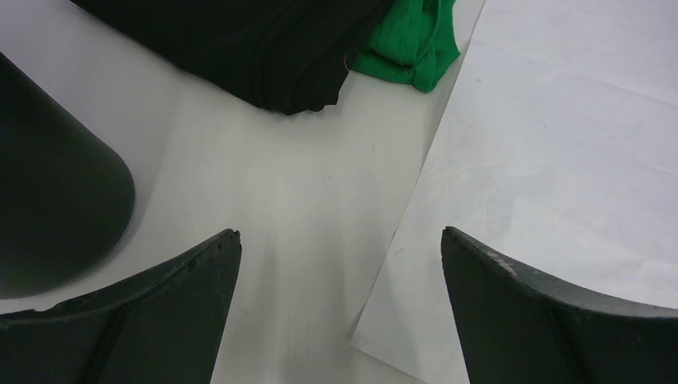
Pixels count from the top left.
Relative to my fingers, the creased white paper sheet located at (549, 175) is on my right.
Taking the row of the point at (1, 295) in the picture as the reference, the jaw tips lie above it.
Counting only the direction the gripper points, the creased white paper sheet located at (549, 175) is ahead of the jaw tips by 7.1 centimetres.
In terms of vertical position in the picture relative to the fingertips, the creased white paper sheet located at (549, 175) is further up.
